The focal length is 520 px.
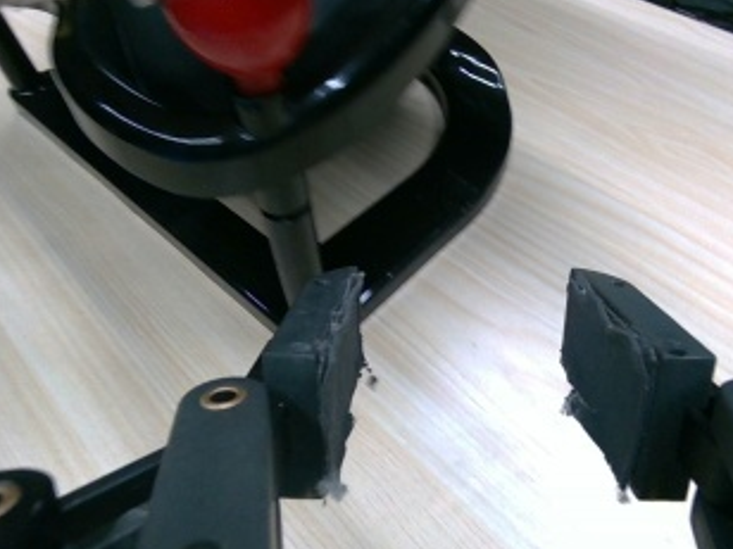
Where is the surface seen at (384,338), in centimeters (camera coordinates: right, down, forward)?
(0.8, 2.8, 22.2)

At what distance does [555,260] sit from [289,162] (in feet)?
0.500

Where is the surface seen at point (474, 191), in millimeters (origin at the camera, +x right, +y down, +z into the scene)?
(56, -43, 261)

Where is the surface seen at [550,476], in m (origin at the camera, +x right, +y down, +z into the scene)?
(0.067, 0.074, 0.182)

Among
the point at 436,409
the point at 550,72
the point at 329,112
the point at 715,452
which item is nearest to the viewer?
the point at 715,452

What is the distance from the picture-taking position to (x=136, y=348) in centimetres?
22.5

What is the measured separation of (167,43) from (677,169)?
26.5 centimetres

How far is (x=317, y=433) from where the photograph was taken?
0.247ft

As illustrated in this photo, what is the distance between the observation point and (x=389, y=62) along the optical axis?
13.8 centimetres

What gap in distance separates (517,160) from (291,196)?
0.175 metres

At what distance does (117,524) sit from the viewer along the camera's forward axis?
0.066m

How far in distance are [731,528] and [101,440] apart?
0.204 metres

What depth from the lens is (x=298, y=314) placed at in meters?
0.087

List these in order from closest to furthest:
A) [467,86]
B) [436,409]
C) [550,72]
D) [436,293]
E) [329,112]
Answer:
1. [329,112]
2. [436,409]
3. [436,293]
4. [467,86]
5. [550,72]

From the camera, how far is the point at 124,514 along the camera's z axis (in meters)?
0.067

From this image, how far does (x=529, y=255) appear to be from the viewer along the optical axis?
24.6 cm

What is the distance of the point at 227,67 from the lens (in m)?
0.123

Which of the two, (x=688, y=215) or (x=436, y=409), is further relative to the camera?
(x=688, y=215)

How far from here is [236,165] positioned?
0.142m

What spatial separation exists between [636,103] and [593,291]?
0.955ft

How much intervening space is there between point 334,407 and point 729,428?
5.4 centimetres

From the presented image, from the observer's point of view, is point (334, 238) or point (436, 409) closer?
point (436, 409)

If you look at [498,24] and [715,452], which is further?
[498,24]
